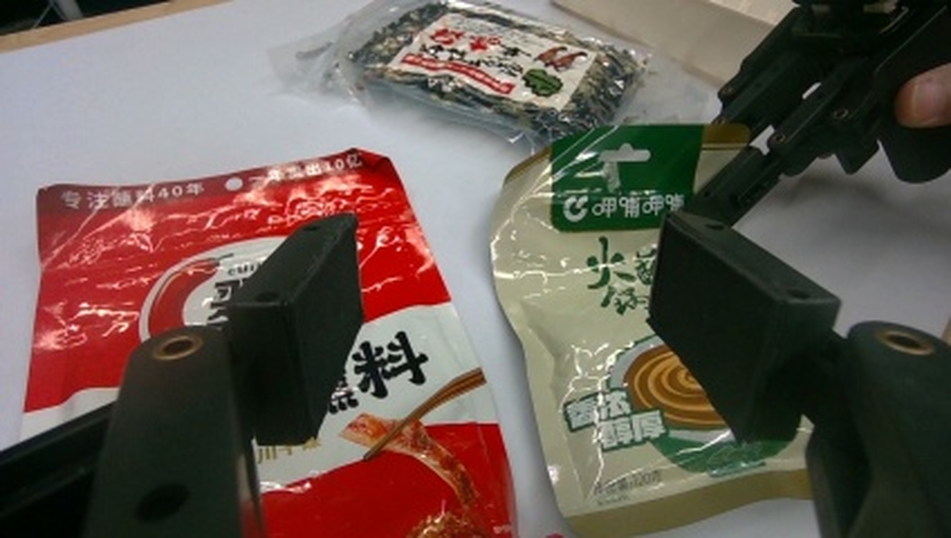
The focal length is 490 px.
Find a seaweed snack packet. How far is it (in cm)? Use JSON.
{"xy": [537, 81], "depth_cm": 31.2}
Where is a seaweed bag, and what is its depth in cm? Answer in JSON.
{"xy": [651, 469], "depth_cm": 16.0}
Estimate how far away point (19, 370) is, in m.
0.18
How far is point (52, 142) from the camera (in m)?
0.26
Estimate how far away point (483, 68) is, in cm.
31.7
